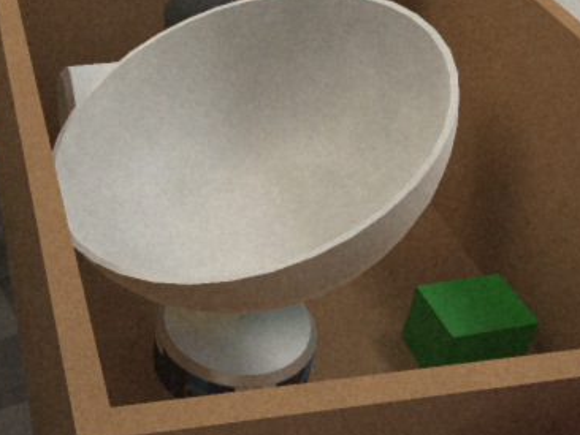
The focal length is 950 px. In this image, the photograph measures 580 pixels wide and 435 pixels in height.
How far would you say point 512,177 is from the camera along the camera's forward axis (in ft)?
1.881

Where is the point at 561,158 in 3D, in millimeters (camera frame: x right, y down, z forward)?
(143, -31, 529)

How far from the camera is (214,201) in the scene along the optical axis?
47.6 cm

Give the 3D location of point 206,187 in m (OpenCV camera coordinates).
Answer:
(-0.043, -0.015, 0.482)

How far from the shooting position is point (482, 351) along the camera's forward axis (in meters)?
0.523

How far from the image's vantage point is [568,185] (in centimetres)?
52.6

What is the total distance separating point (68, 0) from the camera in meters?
0.588

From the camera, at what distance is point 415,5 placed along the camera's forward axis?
0.665 metres

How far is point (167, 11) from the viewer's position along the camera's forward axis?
0.550 meters

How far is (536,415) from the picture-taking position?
317 millimetres

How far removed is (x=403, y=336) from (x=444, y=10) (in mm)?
218
